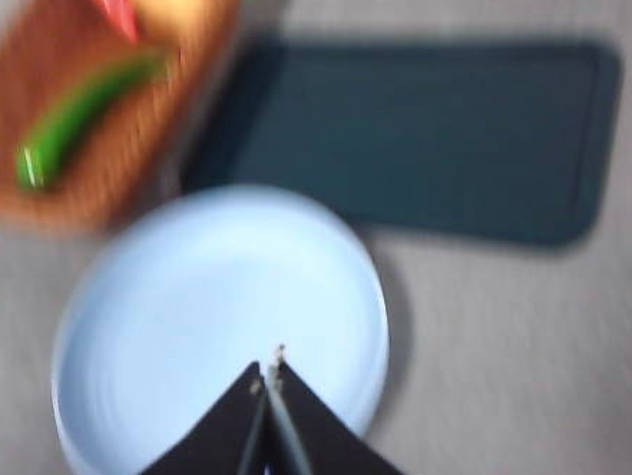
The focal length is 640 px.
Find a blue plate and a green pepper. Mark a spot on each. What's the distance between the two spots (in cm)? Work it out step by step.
Blue plate: at (232, 273), depth: about 41.1 cm
Green pepper: at (45, 151), depth: about 46.2 cm
Difference across the image: about 16.1 cm
Depth difference = 46.2 - 41.1 = 5.1 cm
Distance = sqrt(difference across the image^2 + depth difference^2) = sqrt(16.1^2 + 5.1^2) = 16.9 cm
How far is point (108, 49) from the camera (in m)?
0.55
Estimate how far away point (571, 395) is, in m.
0.32
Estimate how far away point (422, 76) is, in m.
0.44
